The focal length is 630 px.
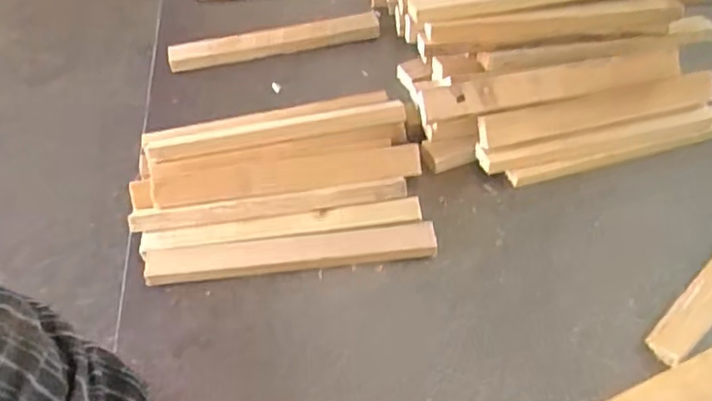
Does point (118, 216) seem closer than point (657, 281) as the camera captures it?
No

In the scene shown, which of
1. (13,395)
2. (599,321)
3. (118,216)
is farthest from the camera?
(118,216)

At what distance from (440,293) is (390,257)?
62 mm

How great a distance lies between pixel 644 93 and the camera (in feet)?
2.332

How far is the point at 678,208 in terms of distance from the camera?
0.692m

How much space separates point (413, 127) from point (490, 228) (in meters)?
0.160

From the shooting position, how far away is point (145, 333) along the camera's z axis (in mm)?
600

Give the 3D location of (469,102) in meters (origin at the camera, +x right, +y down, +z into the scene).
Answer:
(0.121, -0.105, 0.675)

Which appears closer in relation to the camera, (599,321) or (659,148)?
(599,321)

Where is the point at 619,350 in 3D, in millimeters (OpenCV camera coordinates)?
(242, 138, 580)

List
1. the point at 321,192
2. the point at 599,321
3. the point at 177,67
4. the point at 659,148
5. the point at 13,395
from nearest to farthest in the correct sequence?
the point at 13,395
the point at 599,321
the point at 321,192
the point at 659,148
the point at 177,67

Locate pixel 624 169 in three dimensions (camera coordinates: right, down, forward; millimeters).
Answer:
(313, -36, 733)

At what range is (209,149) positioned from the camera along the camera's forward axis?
69.7 centimetres

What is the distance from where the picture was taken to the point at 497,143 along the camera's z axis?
0.688 meters

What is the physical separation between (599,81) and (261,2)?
1.692ft

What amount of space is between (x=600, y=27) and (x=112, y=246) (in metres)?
1.317

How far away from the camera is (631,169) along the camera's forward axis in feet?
2.403

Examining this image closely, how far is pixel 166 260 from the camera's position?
633 millimetres

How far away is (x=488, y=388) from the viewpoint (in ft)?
1.800

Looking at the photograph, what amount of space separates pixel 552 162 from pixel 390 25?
331 millimetres

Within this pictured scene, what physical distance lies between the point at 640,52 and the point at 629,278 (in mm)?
278

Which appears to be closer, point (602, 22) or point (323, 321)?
point (323, 321)

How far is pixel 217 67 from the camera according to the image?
84.4 centimetres
